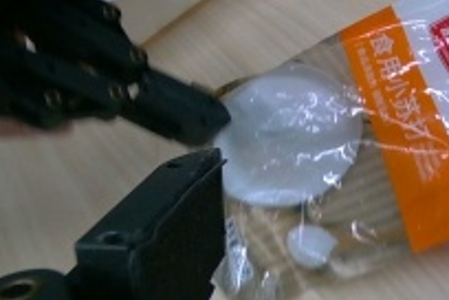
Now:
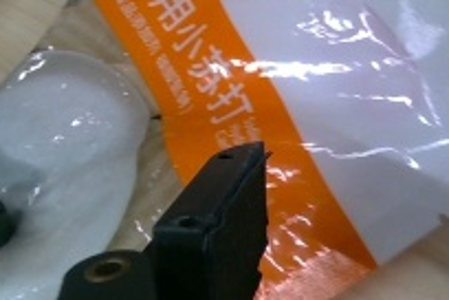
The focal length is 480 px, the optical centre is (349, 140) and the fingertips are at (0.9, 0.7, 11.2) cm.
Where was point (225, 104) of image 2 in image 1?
[413, 128]
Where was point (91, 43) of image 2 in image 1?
[335, 69]
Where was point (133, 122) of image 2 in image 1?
[351, 120]
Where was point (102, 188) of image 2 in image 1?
[330, 150]
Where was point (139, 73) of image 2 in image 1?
[360, 95]
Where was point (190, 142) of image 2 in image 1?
[391, 143]
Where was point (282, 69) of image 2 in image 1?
out of view
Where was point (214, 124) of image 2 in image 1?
[406, 139]
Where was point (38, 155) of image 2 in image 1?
[287, 119]
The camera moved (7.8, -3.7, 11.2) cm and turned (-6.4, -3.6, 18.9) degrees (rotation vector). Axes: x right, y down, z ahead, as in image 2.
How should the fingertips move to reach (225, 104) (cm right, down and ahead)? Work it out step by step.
Match in image 1: (413, 128)
Lens distortion: small
With the camera's turn undone = (413, 128) rotated by (6.4, 3.6, -18.9) degrees = (428, 49)
Disparity in x = 428 - 225 = 203 px
Pixels from centre = 428 - 349 = 79 px
Depth = (focal length · move right - pixels from centre · move ahead) / disparity = (480 · 7.8 - 79 · 11.2) / 203 = (3744 - 884.8) / 203 = 2859.2 / 203 = 14.1 cm
Right of the camera = (x - centre x) · depth / focal length = (225 - 349) · 14.1 / 480 = -3.6 cm
Down from the camera = (y - centre y) · depth / focal length = (104 - 140) · 14.1 / 480 = -1.1 cm
Offset = (right, down, depth) - fingertips = (-3.6, -1.1, 14.1) - (0.9, 0.7, 11.2) = (-4.5, -1.8, 2.9) cm
Would closing now pinch that exact spot? no
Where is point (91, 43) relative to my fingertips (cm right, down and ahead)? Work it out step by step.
Match in image 1: (335, 69)
Lens distortion: small
With the camera's turn undone = (335, 69) rotated by (6.4, 3.6, -18.9) degrees = (333, 18)
Disparity in x = 333 - 91 = 242 px
Pixels from centre = 333 - 349 = -16 px
Depth = (focal length · move right - pixels from centre · move ahead) / disparity = (480 · 7.8 - (-16) · 11.2) / 242 = (3744 - (-179.2)) / 242 = 3923.2 / 242 = 16.2 cm
Right of the camera = (x - centre x) · depth / focal length = (91 - 349) · 16.2 / 480 = -8.7 cm
Down from the camera = (y - centre y) · depth / focal length = (43 - 140) · 16.2 / 480 = -3.3 cm
Offset = (right, down, depth) - fingertips = (-8.7, -3.3, 16.2) - (0.9, 0.7, 11.2) = (-9.6, -4.0, 5.0) cm
Would closing now pinch that exact spot? no
